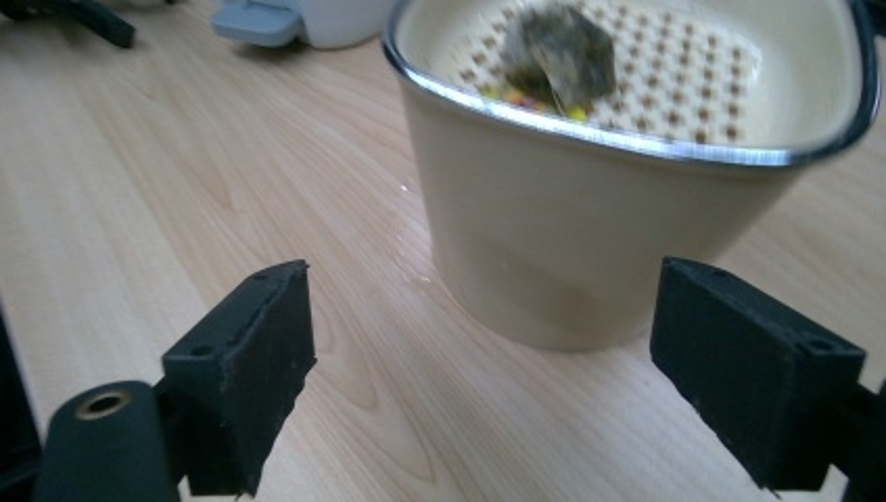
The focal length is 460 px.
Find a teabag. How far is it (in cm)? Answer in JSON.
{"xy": [558, 55], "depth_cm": 15.0}
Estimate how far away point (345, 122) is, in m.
0.315
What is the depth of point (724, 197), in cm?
12.2
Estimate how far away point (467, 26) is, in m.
0.179
